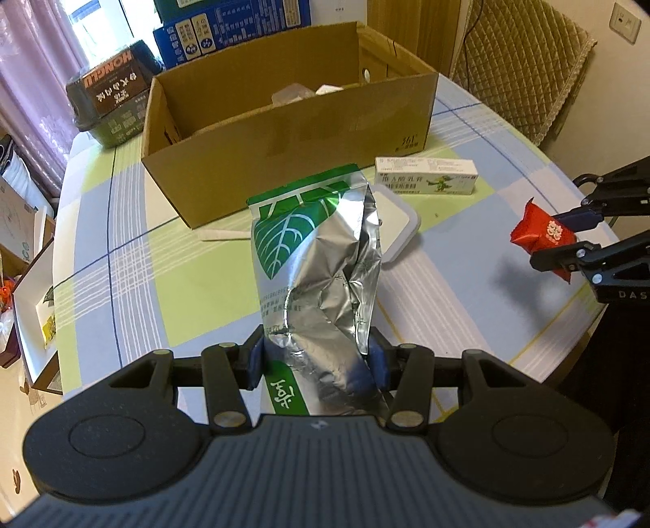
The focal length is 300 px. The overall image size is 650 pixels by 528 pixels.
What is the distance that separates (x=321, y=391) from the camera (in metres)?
0.115

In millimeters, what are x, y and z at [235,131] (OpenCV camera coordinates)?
(-81, -121, 263)

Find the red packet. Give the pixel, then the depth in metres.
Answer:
[542,234], 0.181 metres

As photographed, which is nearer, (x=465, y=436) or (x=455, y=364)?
(x=465, y=436)

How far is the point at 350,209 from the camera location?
0.147 meters

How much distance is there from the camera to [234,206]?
35.3cm

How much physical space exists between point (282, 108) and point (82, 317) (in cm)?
36.2

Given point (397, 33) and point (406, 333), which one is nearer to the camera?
point (406, 333)

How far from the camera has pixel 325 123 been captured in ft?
0.969

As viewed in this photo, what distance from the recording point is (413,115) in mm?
329

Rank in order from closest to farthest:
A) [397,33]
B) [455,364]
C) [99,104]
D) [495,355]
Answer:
[455,364], [495,355], [99,104], [397,33]

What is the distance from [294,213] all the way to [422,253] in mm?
212

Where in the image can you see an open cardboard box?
(284,134)

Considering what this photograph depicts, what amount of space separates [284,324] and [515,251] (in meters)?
0.312

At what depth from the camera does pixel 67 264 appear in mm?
349

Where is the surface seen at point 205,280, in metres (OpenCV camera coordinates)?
(-0.129, 0.025, 0.322)

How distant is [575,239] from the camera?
176 mm

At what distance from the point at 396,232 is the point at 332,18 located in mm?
491

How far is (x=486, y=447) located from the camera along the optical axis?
46mm
